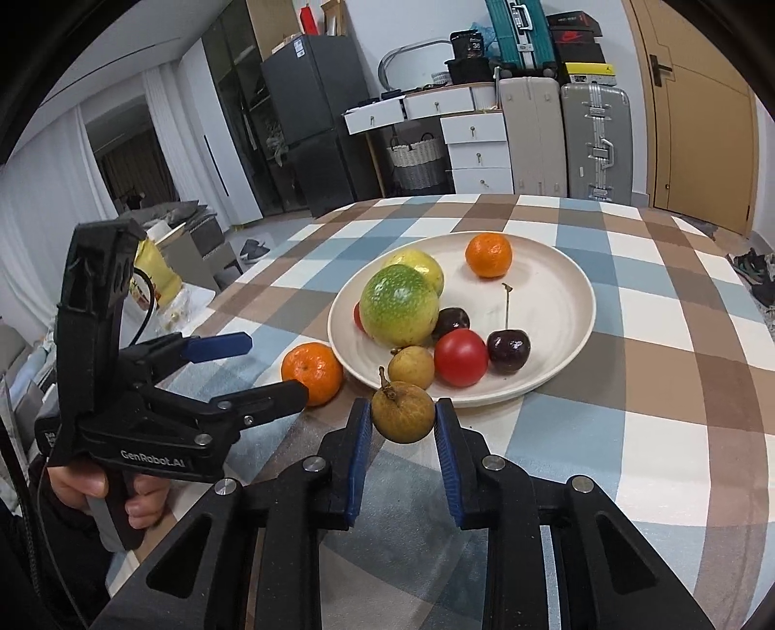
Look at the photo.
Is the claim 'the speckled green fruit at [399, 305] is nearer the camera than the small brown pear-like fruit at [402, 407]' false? Yes.
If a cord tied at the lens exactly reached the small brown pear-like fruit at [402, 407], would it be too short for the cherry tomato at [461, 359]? Yes.
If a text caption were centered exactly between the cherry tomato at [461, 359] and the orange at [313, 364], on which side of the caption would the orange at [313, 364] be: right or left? Left.
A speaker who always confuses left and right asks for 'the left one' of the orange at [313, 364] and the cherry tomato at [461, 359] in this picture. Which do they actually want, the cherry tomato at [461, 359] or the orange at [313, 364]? The cherry tomato.
